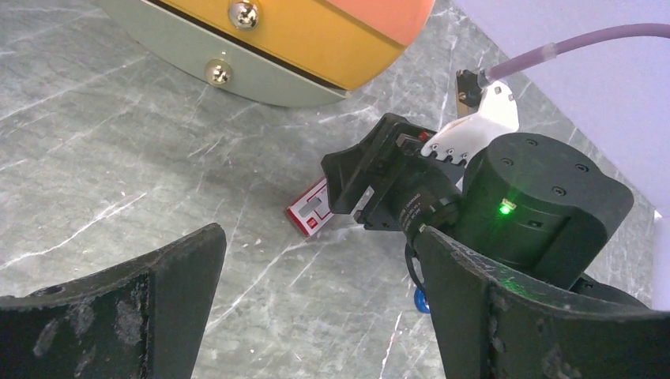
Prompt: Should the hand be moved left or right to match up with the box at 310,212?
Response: Left.

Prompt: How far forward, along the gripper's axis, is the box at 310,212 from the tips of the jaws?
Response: 12.8 cm.

